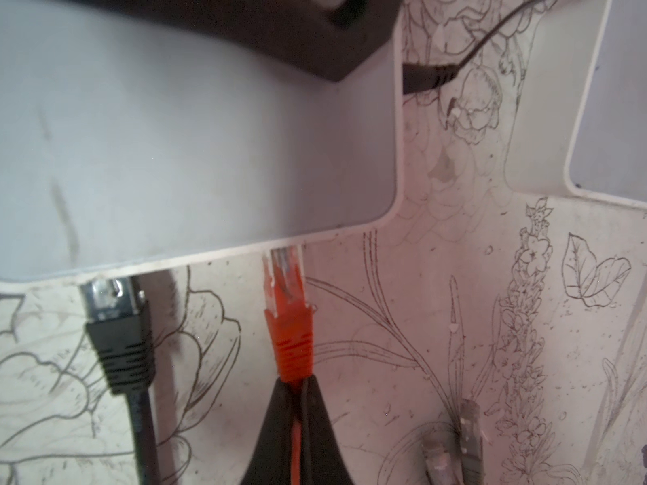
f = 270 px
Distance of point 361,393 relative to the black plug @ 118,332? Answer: 9.7cm
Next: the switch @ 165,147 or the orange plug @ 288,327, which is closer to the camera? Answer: The switch
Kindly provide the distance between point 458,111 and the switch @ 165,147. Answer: 10.8cm
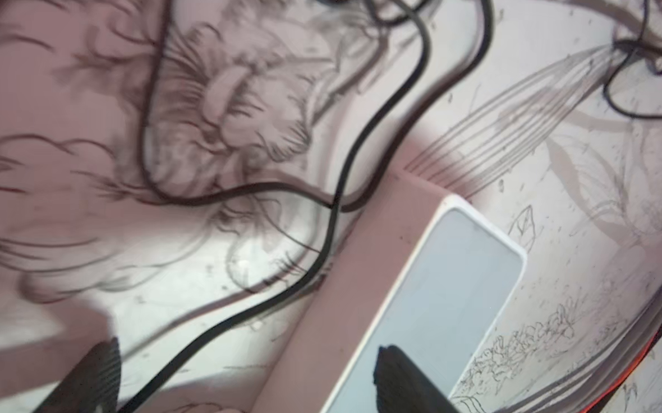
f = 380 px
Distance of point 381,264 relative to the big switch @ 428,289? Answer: 1.8cm
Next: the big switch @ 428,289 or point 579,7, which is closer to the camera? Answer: The big switch @ 428,289
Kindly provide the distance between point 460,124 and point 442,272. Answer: 5.0cm
